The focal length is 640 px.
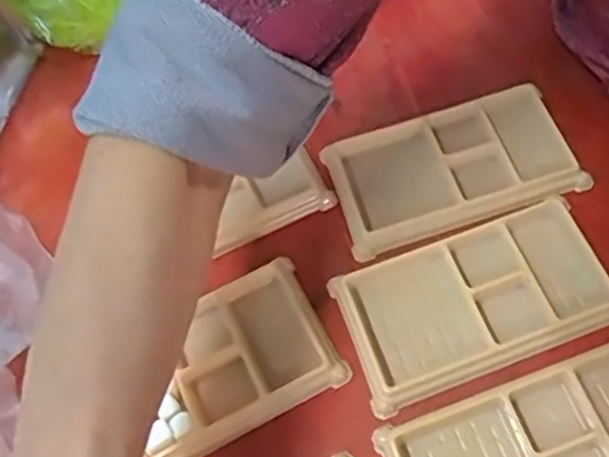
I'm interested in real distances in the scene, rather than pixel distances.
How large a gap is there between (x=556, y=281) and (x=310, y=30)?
178mm

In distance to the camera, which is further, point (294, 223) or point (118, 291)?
point (294, 223)

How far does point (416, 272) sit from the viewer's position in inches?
13.18

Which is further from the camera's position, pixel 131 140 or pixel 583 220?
pixel 583 220

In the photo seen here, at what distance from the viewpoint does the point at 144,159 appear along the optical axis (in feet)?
0.774

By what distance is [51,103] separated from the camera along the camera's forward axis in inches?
17.68

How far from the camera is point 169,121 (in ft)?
0.773

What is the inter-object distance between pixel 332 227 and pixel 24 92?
23.4 centimetres

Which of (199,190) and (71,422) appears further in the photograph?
(199,190)

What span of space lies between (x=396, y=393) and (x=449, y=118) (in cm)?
17.1

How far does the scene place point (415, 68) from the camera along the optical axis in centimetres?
41.1

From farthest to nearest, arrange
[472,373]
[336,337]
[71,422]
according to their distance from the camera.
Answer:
[336,337] → [472,373] → [71,422]

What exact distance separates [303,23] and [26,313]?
191 mm

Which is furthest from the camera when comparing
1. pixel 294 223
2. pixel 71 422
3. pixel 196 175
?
pixel 294 223

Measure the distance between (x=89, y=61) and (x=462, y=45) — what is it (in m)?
0.253

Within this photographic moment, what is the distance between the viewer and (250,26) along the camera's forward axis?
23.5 cm

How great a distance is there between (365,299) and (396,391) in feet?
0.179

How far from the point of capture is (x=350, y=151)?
1.249 feet

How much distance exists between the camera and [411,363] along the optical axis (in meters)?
0.316

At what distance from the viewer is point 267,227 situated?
1.211ft

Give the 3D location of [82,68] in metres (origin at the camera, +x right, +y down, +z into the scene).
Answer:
(-0.149, -0.107, 0.469)

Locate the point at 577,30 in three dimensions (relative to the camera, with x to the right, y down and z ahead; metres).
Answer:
(0.170, -0.123, 0.390)

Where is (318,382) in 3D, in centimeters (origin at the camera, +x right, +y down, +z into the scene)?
(0.7, 7.6, 31.2)
